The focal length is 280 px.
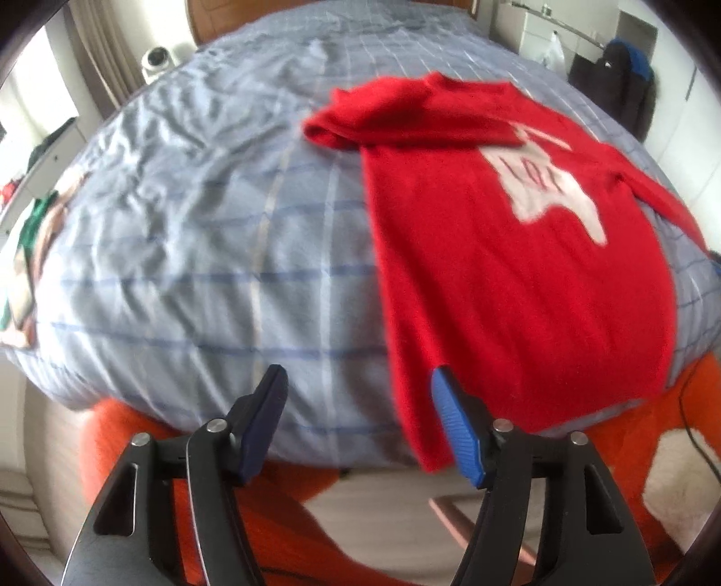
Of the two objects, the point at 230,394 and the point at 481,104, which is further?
the point at 481,104

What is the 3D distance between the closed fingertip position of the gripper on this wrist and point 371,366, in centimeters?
4.7

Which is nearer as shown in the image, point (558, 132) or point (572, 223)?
point (572, 223)

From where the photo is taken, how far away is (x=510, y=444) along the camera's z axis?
0.064 meters

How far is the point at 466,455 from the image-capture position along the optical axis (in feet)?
0.231

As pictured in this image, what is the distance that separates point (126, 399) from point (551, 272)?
1.183 feet

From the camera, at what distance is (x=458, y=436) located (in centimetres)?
7.9

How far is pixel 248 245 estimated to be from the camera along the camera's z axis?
0.666ft

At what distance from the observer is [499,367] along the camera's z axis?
0.161 m

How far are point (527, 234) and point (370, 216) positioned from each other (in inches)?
4.79

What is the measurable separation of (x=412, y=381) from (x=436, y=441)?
0.177 feet

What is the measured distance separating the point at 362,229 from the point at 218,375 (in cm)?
14.7

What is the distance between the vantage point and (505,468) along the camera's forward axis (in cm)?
5.6

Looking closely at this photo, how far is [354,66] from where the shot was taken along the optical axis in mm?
407

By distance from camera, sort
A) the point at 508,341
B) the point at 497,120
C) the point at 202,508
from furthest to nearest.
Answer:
1. the point at 497,120
2. the point at 508,341
3. the point at 202,508

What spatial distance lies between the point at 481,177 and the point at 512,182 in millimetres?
32

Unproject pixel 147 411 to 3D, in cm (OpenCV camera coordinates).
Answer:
(-17.5, 9.4, 17.2)

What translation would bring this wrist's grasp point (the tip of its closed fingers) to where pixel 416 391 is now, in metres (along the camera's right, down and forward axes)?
(0.037, 0.022, 0.033)

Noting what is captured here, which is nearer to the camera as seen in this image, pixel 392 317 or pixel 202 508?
pixel 202 508

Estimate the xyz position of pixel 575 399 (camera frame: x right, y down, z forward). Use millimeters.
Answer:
(178, 82, 166)

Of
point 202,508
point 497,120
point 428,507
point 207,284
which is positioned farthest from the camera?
point 428,507

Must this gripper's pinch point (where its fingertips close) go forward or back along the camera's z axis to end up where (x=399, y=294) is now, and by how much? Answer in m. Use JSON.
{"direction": "forward", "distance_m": 0.038}

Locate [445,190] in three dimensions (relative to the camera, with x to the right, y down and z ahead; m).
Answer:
(0.069, -0.084, 0.200)

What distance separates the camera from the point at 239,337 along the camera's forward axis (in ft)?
0.590

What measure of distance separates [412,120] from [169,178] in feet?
0.959

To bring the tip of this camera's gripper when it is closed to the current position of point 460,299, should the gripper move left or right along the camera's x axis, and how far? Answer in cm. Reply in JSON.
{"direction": "right", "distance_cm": 6.5}

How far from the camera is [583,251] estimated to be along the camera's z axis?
0.178 m
